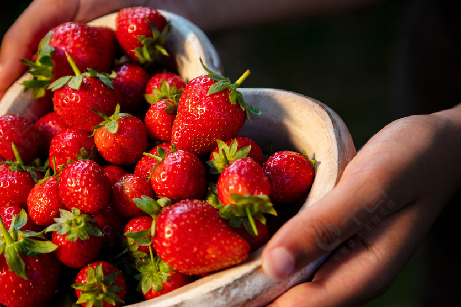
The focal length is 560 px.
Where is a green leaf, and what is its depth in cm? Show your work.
Location: (15, 261)
Endpoints: (6, 246), (25, 279)
Span in the image = √((25 − 6)² + (279 − 246)²) = 38 px
Physical span ≈ 1.8 cm
Depth = focal length × physical span / span in the image = 560 × 1.8 / 38 = 26.5 cm
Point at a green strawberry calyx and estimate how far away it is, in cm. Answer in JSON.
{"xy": [14, 244], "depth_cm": 27.4}
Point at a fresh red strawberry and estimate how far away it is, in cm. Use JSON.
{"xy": [20, 267], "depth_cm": 27.1}
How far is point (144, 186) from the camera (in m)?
0.29
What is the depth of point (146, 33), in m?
0.35
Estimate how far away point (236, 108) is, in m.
0.29
